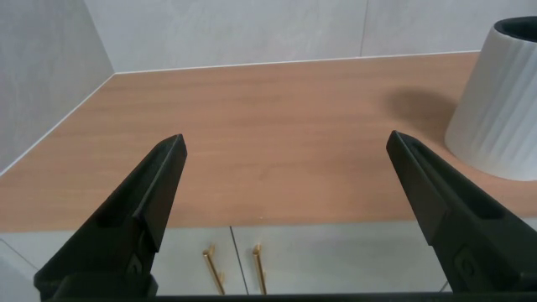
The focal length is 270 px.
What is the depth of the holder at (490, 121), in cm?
40.5
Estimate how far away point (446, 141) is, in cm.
49.5
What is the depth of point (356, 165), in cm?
46.9
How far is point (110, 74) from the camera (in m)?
0.854
